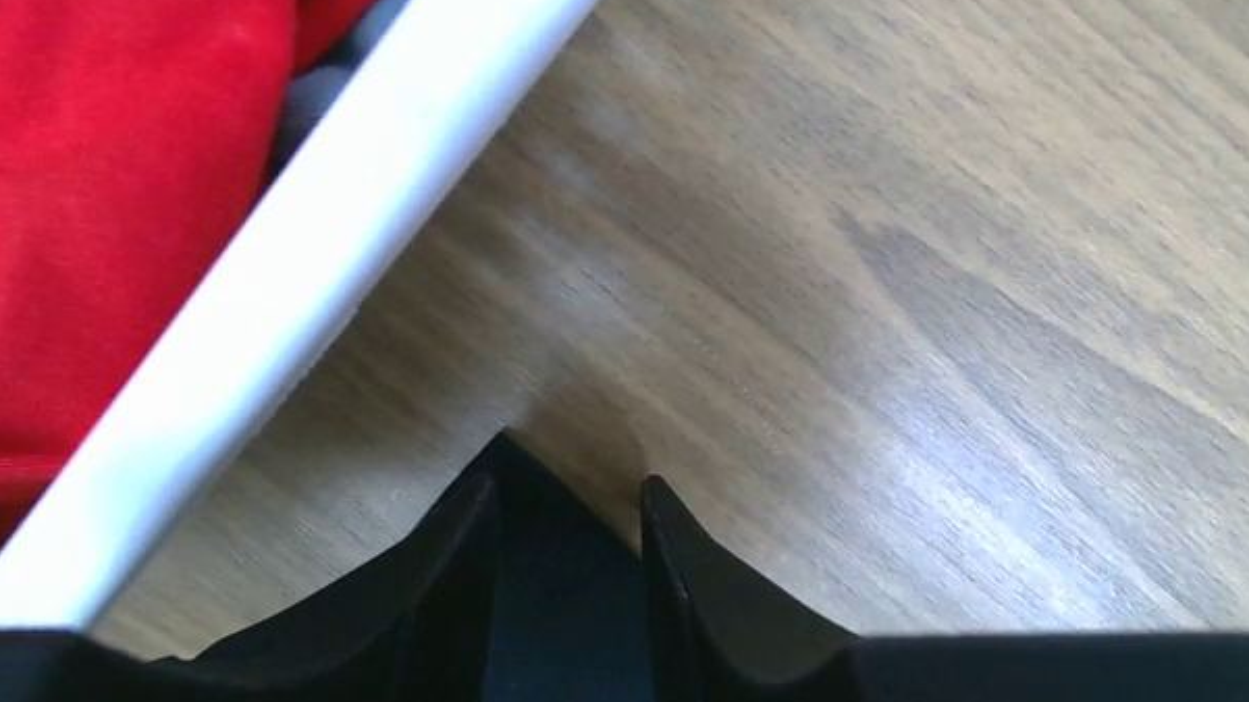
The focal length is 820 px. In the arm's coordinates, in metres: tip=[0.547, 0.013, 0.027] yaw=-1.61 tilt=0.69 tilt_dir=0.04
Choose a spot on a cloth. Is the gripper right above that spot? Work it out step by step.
Cloth: at (121, 30)
Spot straight below the gripper: (567, 489)
Error right in the picture ≈ -0.040 m
Error up in the picture ≈ 0.067 m
Picture right, in the arm's axes = (cos(yaw), sin(yaw)) = (cos(-1.61), sin(-1.61)) = (-0.039, -0.999)
Picture up, in the arm's axes = (-sin(yaw), cos(yaw)) = (0.999, -0.039)
Move = error right × picture right + error up × picture up = -0.040 × (-0.039, -0.999) + 0.067 × (0.999, -0.039) = (0.068, 0.037) m
New position = tip + move = (0.547, 0.013) + (0.068, 0.037) = (0.615, 0.050) m
Distance to move = √(0.068² + 0.037²) = 0.077 m
Lined up (within 0.02 m)? 0.077 ≥ 0.02, so no
